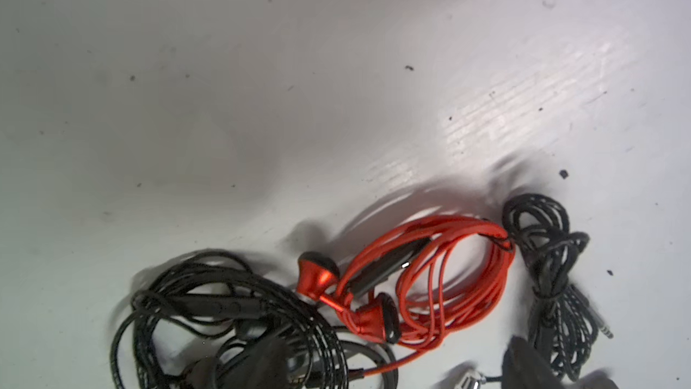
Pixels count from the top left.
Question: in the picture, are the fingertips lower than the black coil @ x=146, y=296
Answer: Yes

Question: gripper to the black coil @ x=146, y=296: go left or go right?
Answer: Left

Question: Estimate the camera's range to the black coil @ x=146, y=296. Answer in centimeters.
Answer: 12.9 cm

